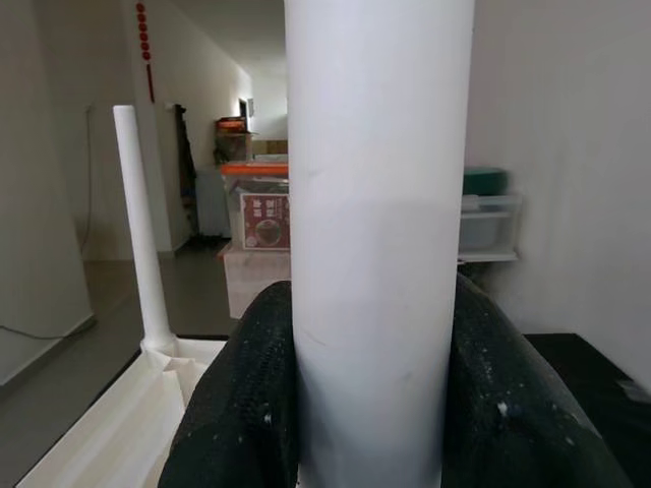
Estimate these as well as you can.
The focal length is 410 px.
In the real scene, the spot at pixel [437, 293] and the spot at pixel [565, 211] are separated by 92.0 centimeters, point to point.
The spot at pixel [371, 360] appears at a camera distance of 6.3 centimeters.
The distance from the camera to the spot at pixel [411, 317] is 6.2 centimeters.
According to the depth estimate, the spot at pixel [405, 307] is 6.2 centimeters from the camera.
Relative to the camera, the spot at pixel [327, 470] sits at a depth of 6.9 centimeters.
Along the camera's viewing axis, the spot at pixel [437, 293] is 6.4 centimeters out.
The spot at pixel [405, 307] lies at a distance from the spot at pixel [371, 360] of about 1.0 centimeters.
